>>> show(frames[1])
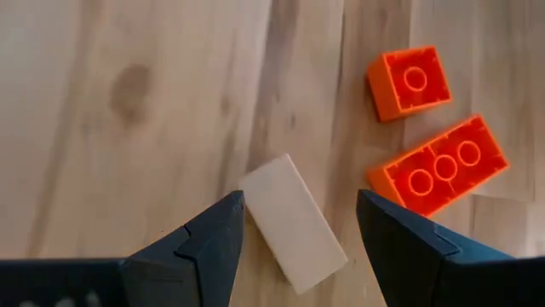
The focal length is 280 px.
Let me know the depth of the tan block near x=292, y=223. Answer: Approx. 13.3 cm.
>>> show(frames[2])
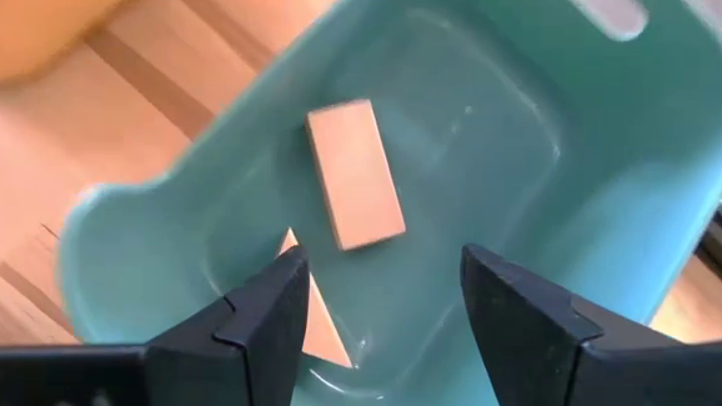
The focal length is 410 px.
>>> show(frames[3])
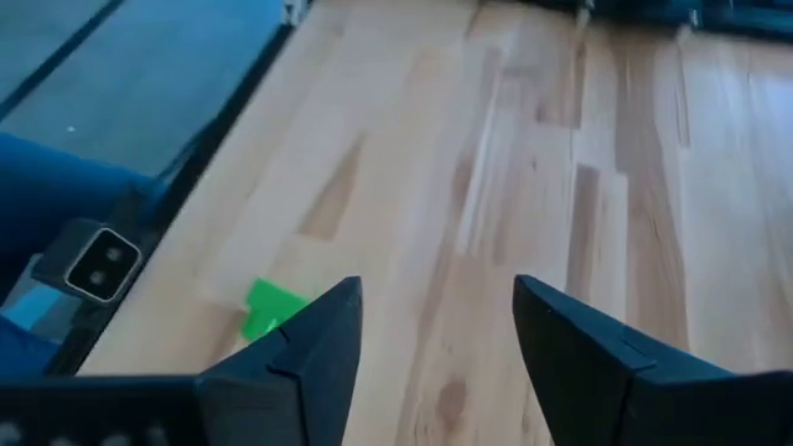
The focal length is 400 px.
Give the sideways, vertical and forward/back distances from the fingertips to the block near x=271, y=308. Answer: Left 9.9 cm; down 8.8 cm; forward 13.2 cm.
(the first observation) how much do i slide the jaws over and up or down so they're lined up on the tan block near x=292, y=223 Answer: Left 0.3 cm; down 2.2 cm.
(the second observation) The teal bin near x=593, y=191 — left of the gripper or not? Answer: No.
